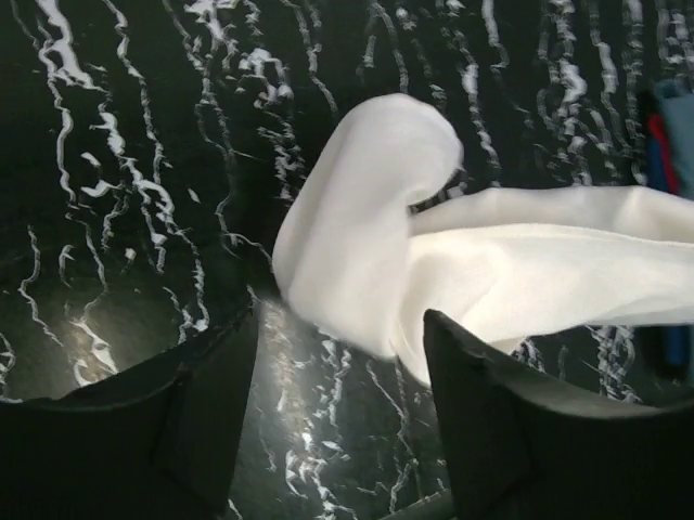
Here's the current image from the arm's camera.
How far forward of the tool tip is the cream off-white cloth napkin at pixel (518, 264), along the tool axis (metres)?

0.077 m.

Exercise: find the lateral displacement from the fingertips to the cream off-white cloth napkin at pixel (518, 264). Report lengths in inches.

Right: 3.9 in.

